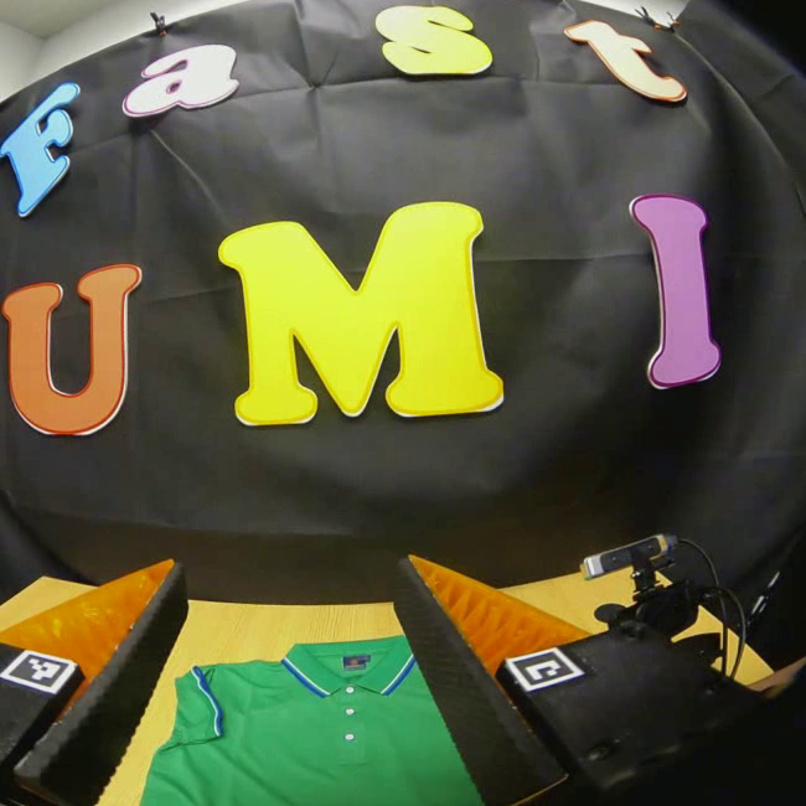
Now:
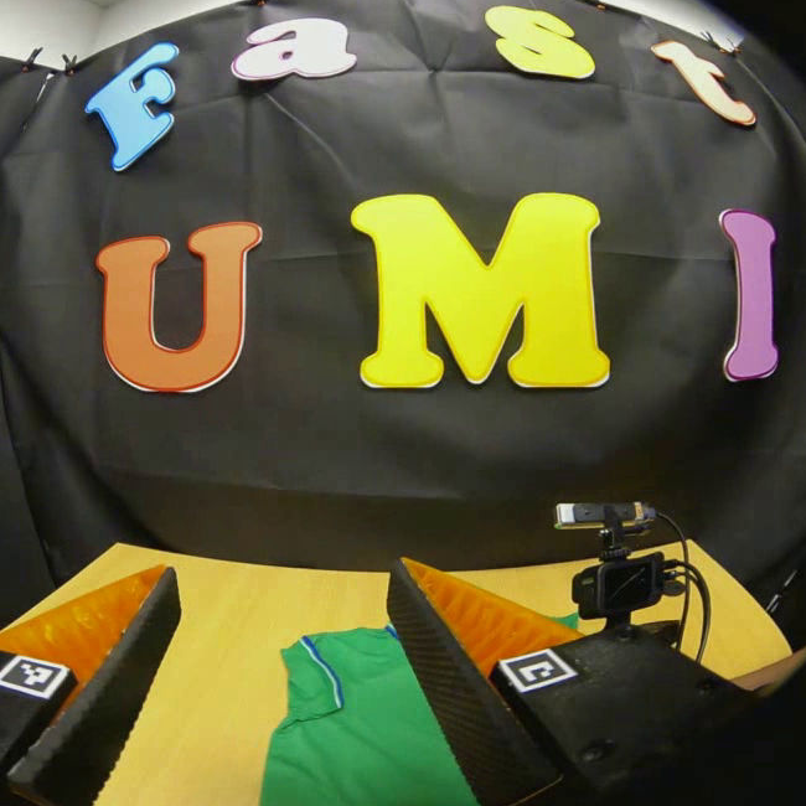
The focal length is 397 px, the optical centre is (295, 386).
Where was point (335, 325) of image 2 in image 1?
[211, 363]
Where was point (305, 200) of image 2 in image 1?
[180, 237]
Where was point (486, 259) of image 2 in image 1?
[355, 283]
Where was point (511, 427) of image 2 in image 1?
[398, 458]
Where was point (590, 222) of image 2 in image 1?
[472, 230]
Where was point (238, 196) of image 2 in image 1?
[123, 237]
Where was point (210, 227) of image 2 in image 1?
[95, 271]
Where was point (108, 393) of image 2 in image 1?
[17, 437]
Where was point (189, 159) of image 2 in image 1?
[83, 201]
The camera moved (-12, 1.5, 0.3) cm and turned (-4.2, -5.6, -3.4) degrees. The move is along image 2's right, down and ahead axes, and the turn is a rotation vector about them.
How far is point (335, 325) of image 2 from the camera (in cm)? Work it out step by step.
Match in image 1: (211, 363)
Lens distortion: too large to triangulate
Estimated depth ≈ 53.9 cm
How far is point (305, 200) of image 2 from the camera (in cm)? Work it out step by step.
Match in image 1: (180, 237)
Lens distortion: too large to triangulate
Estimated depth ≈ 53.5 cm
